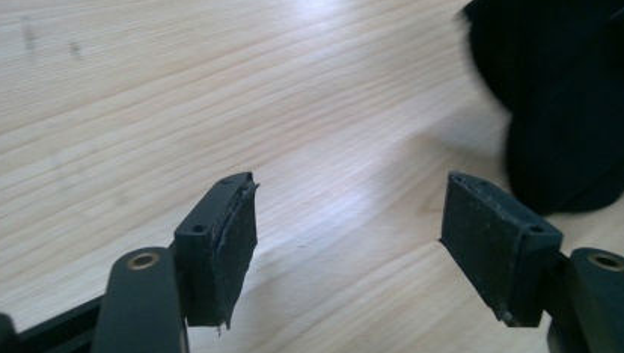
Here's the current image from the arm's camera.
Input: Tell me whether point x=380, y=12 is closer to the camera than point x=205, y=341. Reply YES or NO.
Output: NO.
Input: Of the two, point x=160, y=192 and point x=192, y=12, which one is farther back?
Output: Point x=192, y=12.
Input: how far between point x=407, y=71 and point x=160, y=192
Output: Approximately 14.7 centimeters.
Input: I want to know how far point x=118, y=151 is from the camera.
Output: Approximately 15.4 centimeters.
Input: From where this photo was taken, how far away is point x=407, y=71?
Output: Approximately 18.9 centimeters.
